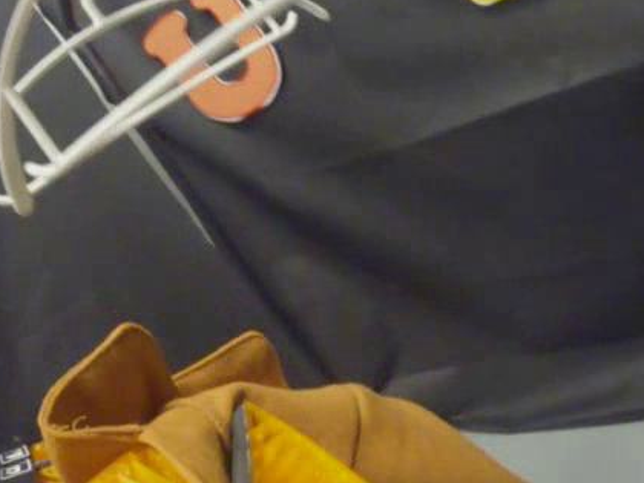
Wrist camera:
Prompt: At what distance from the camera does point x=603, y=189 appear?
Response: Looks like 64.8 cm.

Prompt: From where this photo was taken, how far away is point x=177, y=276?
Response: Around 109.3 cm.

Prompt: Could you estimate how far point x=278, y=285 is from the camera?
Response: Close to 111.5 cm.

Prompt: In this image, is point x=295, y=293 over 40 cm away from the camera? Reply YES or NO.
Response: YES

Prompt: In this image, is point x=166, y=321 over 200 cm away from the camera? Reply YES or NO.
Response: NO

